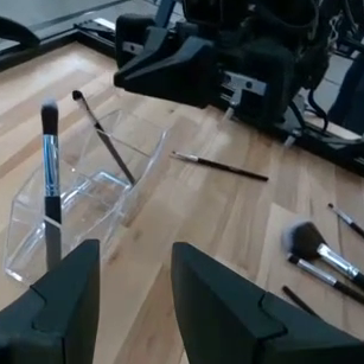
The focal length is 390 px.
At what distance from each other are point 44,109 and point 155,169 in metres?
0.217

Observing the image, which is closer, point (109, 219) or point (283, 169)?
point (109, 219)

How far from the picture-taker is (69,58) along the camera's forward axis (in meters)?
0.625

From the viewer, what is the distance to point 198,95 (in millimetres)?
346

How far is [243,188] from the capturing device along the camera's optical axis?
1.686ft

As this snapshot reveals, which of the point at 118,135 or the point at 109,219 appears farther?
the point at 118,135

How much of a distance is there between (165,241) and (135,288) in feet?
0.236

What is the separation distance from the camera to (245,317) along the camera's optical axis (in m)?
0.068

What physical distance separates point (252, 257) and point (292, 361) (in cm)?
36.8

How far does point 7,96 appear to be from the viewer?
47.1 cm

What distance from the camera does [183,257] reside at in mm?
97

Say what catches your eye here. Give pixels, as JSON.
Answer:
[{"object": "clear holder", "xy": [70, 215]}]

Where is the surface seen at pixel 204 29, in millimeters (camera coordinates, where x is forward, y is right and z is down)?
(360, 19, -138)

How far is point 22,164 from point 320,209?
38.8cm

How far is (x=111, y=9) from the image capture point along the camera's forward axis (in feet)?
12.705

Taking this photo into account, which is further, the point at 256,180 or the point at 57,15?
the point at 57,15

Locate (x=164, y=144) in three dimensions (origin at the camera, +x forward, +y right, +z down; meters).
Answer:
(0.521, -0.025, -0.051)

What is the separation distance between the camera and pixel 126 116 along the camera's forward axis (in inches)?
21.46
